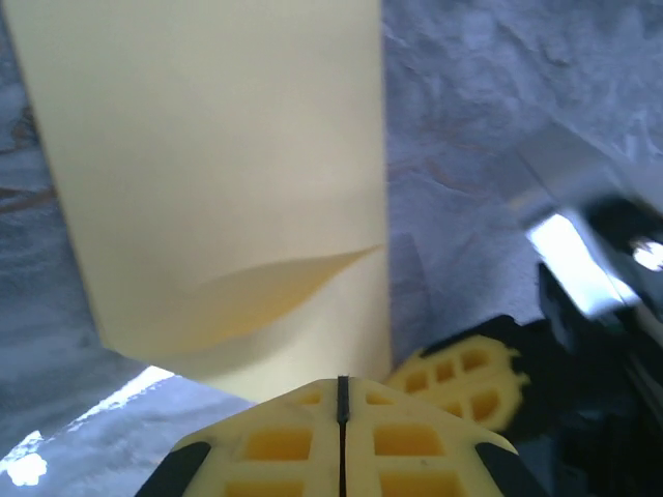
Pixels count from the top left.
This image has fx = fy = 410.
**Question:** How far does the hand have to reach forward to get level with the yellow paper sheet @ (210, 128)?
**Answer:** 1.4 inches

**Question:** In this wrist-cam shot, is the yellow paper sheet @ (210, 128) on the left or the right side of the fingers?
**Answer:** left

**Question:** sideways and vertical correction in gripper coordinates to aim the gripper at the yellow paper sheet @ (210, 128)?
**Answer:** left 1.3 inches, up 2.2 inches

